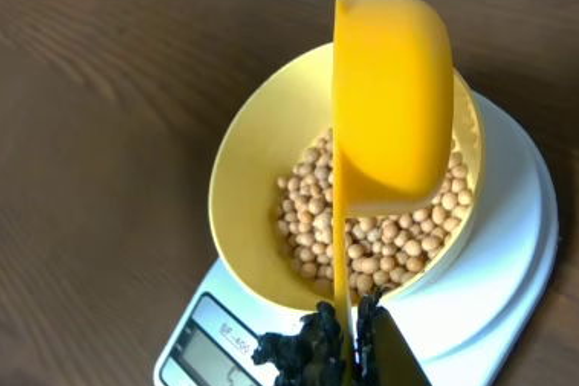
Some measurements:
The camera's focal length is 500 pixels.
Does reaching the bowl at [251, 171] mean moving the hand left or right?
left

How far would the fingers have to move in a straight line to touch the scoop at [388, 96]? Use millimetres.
about 56 millimetres

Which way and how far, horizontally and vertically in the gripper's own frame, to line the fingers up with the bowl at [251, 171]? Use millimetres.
left: 40 millimetres; down: 24 millimetres

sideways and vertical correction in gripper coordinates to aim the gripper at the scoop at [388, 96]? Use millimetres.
right: 12 millimetres; up: 41 millimetres

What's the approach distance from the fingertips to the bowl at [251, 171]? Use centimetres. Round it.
about 14 centimetres

